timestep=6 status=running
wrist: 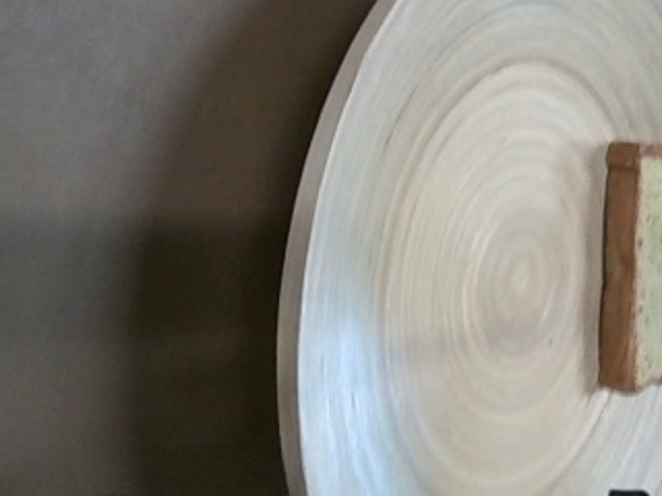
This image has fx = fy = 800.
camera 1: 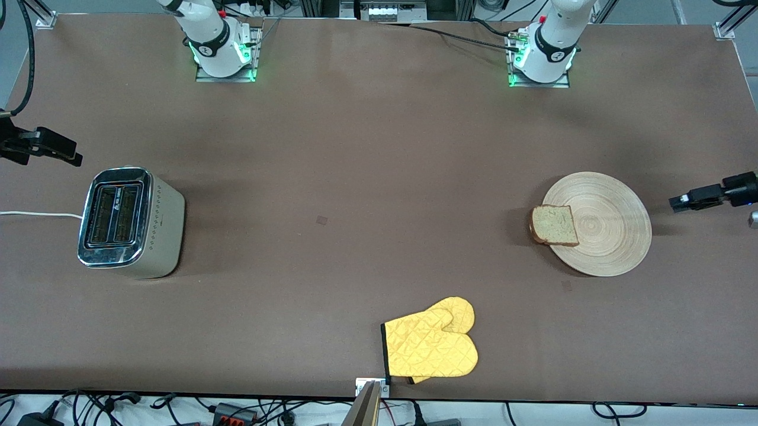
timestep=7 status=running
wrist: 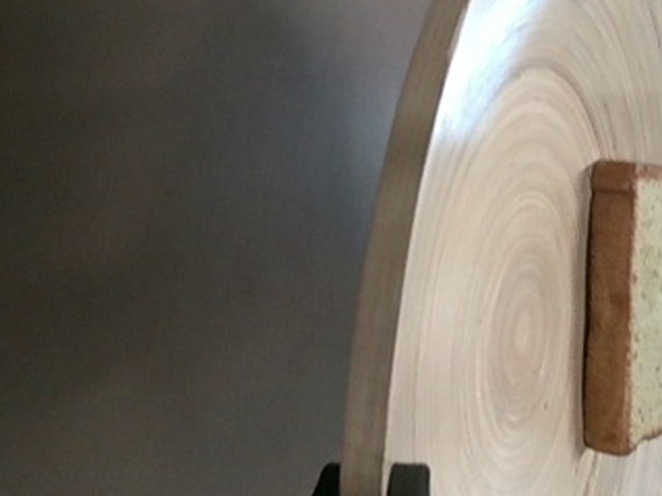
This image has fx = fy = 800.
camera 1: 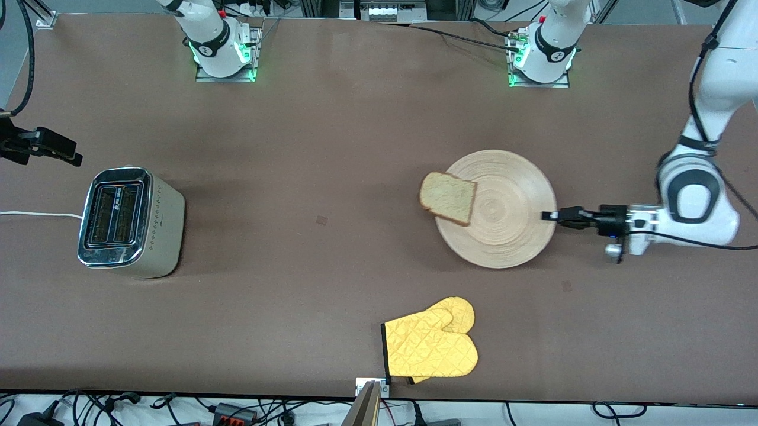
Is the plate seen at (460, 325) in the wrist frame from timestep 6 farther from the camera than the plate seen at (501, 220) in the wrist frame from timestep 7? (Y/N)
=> Y
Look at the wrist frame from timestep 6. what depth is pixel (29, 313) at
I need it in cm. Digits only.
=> 20.0
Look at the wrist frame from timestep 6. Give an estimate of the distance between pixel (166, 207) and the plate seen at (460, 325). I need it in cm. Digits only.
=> 12.4
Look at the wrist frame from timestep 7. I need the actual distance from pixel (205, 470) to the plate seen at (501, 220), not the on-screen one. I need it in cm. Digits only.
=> 16.2
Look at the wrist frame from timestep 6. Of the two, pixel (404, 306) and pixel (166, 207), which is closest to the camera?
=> pixel (166, 207)
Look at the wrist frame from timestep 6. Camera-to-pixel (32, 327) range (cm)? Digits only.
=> 20.0
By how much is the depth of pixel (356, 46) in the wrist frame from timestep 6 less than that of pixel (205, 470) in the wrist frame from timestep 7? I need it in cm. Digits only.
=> 10.6
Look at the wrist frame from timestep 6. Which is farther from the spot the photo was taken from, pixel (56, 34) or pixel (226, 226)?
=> pixel (226, 226)
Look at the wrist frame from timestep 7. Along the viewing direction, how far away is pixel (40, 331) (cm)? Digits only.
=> 24.7
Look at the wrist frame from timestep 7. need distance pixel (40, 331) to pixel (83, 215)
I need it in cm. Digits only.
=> 3.6
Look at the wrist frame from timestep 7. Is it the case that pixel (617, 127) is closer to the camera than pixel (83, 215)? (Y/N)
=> N
